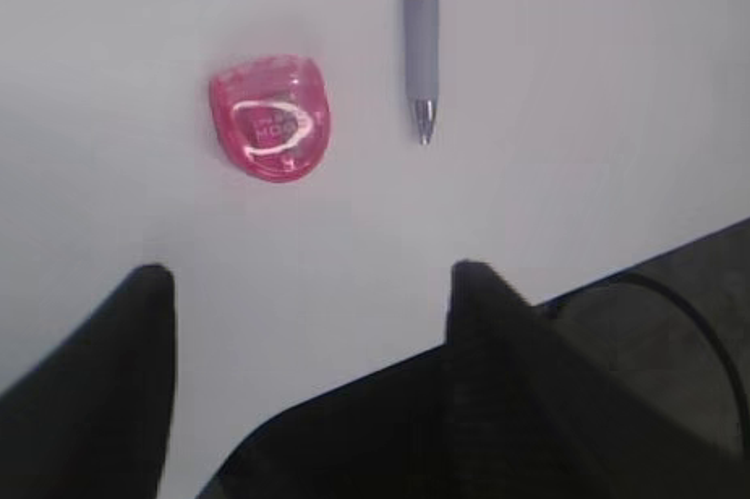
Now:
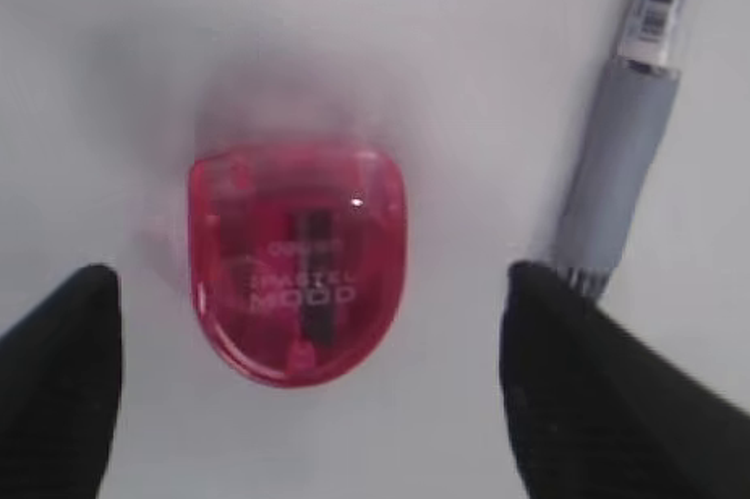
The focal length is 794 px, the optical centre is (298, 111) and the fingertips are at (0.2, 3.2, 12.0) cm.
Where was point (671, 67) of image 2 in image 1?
out of view
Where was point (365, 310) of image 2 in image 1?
[313, 135]
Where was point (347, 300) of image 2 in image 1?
[303, 131]
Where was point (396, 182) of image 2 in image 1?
[314, 69]
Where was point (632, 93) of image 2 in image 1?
[418, 4]
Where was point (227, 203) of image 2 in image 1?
[231, 92]
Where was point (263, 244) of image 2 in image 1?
[254, 109]
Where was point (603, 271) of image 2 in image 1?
[431, 98]
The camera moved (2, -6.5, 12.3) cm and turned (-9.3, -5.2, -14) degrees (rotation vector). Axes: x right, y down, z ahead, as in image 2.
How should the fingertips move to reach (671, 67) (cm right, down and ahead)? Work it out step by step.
Match in image 1: out of view, so can't triangulate
Estimated depth ≈ 14.2 cm
Right of the camera = (x - centre x) * depth / focal length = (671 - 298) * 14.2 / 794 = 6.7 cm
Down from the camera = (y - centre y) * depth / focal length = (67 - 111) * 14.2 / 794 = -0.8 cm
Offset = (right, down, depth) - fingertips = (6.7, -0.8, 14.2) - (0.2, 3.2, 12.0) = (6.5, -4.0, 2.2) cm
Is that point where the fingertips would close? no
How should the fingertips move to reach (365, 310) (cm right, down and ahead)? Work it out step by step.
Match in image 1: (313, 135)
Lens distortion: small
With the camera's turn undone = (313, 135) rotated by (9.3, 5.2, 14) degrees = (395, 18)
Parallax in y = 18 - 310 = -292 px
Pixels from centre = 18 - 111 = -93 px
Depth = (focal length * move down - pixels from centre * move ahead) / parallax = (794 * (-6.5) - (-93) * 12.3) / (-292) = (-5161 - (-1143.9)) / (-292) = -4017.1 / (-292) = 13.8 cm
Right of the camera = (x - centre x) * depth / focal length = (365 - 298) * 13.8 / 794 = 1.2 cm
Down from the camera = (y - centre y) * depth / focal length = (310 - 111) * 13.8 / 794 = 3.5 cm
Offset = (right, down, depth) - fingertips = (1.2, 3.5, 13.8) - (0.2, 3.2, 12.0) = (1.0, 0.3, 1.8) cm
Is that point where the fingertips would close? no
